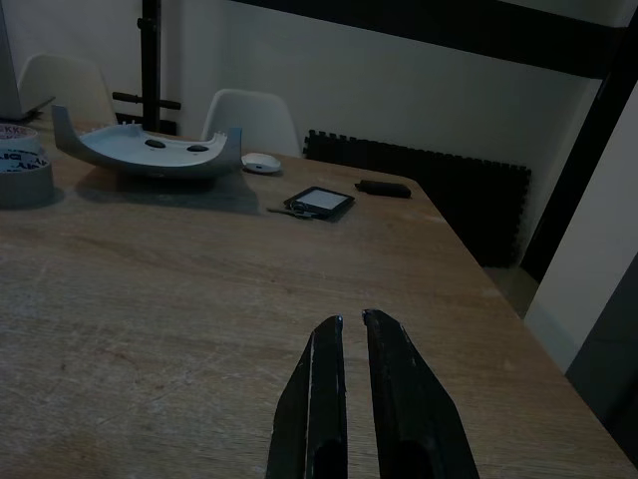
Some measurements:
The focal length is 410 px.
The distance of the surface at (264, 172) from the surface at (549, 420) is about 49.3 centimetres.
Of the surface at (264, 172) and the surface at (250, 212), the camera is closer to the surface at (250, 212).
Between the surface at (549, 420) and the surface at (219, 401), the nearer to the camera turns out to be the surface at (219, 401).
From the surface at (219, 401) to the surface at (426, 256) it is 30.2 centimetres.
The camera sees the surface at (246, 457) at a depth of 19.4 centimetres.
